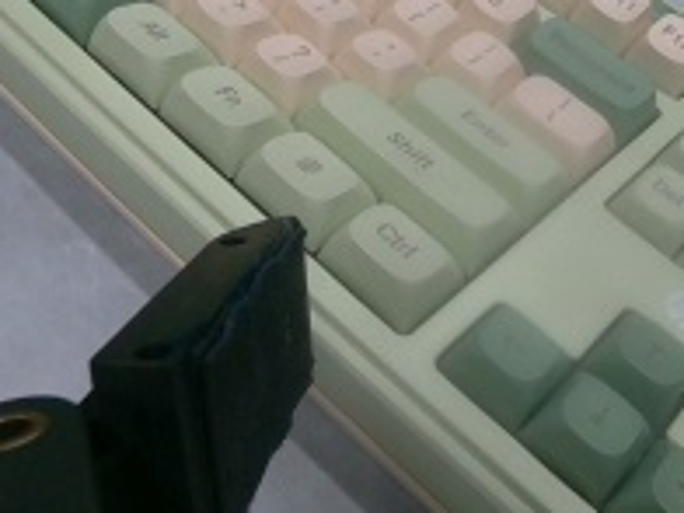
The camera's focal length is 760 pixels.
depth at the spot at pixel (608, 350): 135 mm
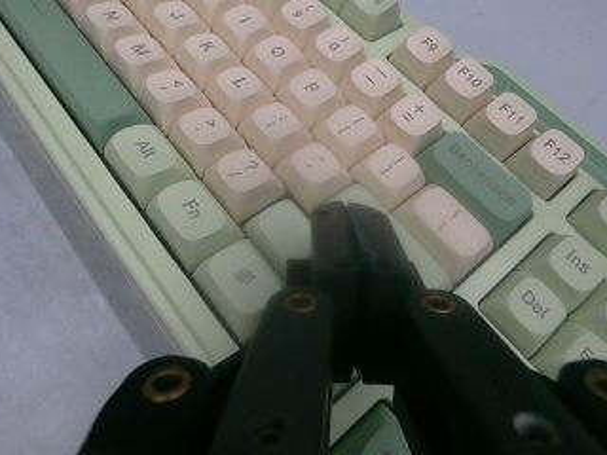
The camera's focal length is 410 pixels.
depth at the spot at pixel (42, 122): 125 mm
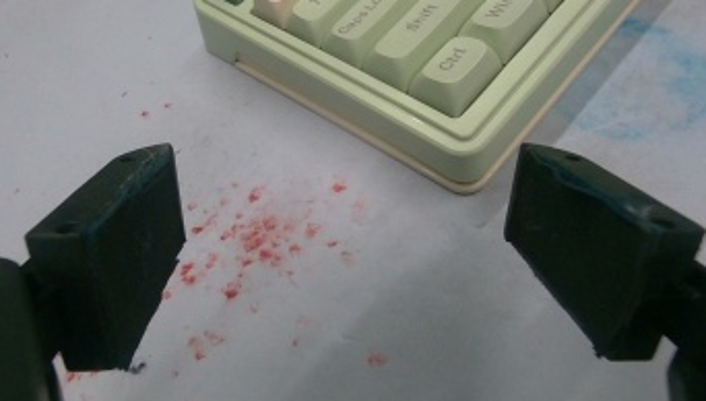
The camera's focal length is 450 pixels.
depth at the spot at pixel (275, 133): 175 mm
